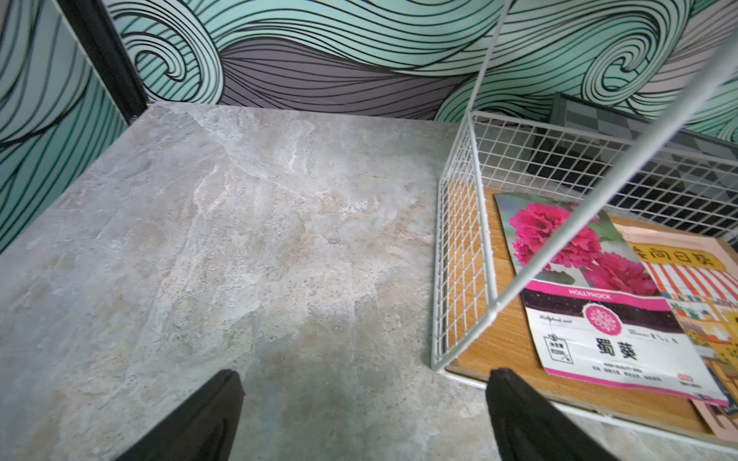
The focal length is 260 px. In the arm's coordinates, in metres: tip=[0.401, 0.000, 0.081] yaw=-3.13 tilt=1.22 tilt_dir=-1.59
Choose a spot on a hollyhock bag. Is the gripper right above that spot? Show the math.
Hollyhock bag: pixel (598, 304)
Spot straight below the gripper: (357, 419)
Gap right in the image: about 0.189 m
Gap up in the image: about 0.072 m
Image right, in the arm's axes = (cos(yaw), sin(yaw)) = (cos(-3.13), sin(-3.13)) = (-1.000, -0.012)
Image up, in the arm's axes = (-sin(yaw), cos(yaw)) = (0.012, -1.000)
Move = gap right * image right + gap up * image up = 0.189 * (-1.000, -0.012) + 0.072 * (0.012, -1.000) = (-0.188, -0.074) m
Goal = tip + move = (0.401, 0.000) + (-0.188, -0.074) = (0.213, -0.074) m
Distance to move = sqrt((-0.188)^2 + (-0.074)^2) = 0.202 m
Lined up (within 0.02 m)? 0.202 >= 0.02, so no
